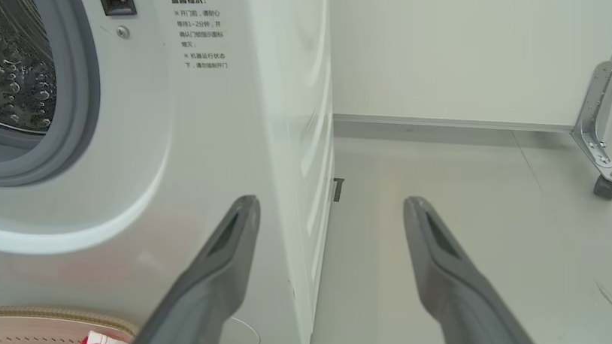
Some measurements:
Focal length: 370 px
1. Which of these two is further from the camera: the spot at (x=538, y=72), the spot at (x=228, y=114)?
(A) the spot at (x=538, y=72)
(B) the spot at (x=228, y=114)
(A) the spot at (x=538, y=72)
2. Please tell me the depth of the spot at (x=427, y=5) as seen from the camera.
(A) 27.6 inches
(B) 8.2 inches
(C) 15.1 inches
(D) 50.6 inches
(A) 27.6 inches
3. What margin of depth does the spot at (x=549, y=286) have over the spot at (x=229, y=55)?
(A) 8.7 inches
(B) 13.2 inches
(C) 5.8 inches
(B) 13.2 inches
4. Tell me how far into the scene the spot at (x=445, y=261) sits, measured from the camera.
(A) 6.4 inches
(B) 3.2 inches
(B) 3.2 inches
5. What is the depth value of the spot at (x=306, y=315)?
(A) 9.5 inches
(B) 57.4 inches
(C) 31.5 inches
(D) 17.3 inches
(D) 17.3 inches
